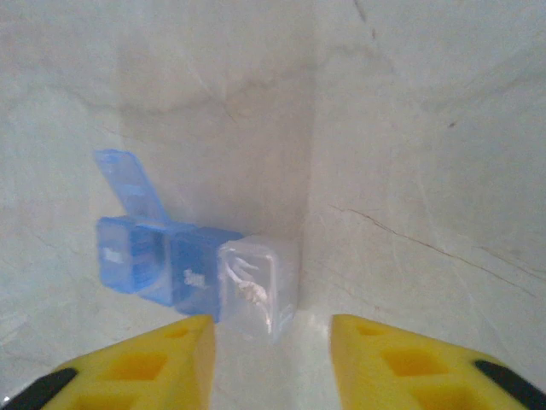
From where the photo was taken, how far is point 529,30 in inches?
3.84

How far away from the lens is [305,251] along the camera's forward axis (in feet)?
0.476

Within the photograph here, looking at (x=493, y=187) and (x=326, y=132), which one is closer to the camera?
(x=493, y=187)

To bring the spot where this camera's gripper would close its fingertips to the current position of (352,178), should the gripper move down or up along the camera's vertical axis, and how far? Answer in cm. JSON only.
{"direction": "up", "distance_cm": 4.6}

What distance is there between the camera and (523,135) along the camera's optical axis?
0.102 m

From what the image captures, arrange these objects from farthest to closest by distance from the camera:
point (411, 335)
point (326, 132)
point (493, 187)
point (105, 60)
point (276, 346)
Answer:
1. point (105, 60)
2. point (276, 346)
3. point (326, 132)
4. point (493, 187)
5. point (411, 335)

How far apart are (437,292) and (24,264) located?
0.316 meters

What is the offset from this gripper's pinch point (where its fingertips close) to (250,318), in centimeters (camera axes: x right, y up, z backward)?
(-0.9, -1.2, -4.8)

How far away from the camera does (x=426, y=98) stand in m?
0.113

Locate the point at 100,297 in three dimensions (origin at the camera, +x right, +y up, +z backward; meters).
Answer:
(-0.117, -0.064, -0.231)

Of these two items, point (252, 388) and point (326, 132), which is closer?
point (326, 132)

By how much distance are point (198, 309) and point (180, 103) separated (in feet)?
0.333

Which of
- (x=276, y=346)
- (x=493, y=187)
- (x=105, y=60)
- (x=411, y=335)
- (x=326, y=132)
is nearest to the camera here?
(x=411, y=335)

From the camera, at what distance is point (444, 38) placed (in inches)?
4.27

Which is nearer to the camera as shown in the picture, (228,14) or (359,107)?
(359,107)

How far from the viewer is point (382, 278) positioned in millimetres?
130

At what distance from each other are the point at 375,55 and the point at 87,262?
0.222 m

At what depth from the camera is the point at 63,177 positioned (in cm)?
23.4

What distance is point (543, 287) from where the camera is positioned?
104 millimetres

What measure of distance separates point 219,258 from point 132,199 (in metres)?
0.083

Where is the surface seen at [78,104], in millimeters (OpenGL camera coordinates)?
(-122, 65, -214)

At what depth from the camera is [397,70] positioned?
4.60 inches

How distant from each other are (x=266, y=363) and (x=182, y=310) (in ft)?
0.161

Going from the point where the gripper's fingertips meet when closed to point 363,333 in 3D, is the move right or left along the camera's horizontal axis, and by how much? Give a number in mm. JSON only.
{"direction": "right", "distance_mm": 20}

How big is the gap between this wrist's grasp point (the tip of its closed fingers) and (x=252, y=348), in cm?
8.4

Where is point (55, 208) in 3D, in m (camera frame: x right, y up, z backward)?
(-0.157, -0.002, -0.245)
